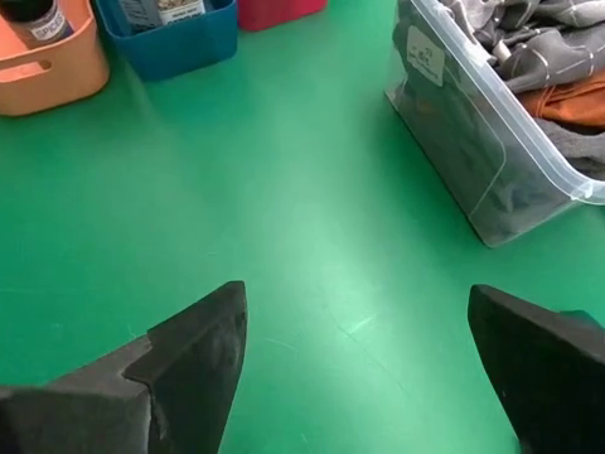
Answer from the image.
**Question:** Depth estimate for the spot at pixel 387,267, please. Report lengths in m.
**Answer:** 0.364 metres

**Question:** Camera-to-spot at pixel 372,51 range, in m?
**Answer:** 0.466 metres

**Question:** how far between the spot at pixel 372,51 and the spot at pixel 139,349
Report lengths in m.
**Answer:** 0.467 metres

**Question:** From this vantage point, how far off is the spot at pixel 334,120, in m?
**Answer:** 0.427 metres

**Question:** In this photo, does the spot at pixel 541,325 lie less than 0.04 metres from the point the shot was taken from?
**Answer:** no

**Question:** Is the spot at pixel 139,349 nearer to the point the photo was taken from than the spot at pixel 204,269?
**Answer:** yes

